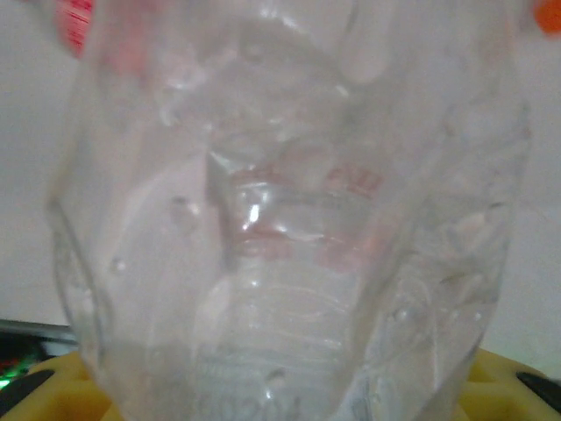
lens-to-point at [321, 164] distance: 23.2 cm.
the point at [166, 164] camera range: 26.7 cm.
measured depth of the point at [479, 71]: 18.8 cm.
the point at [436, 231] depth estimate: 22.6 cm.
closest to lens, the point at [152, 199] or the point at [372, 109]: The point at [372, 109].
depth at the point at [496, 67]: 18.5 cm.
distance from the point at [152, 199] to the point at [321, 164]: 14.0 cm.
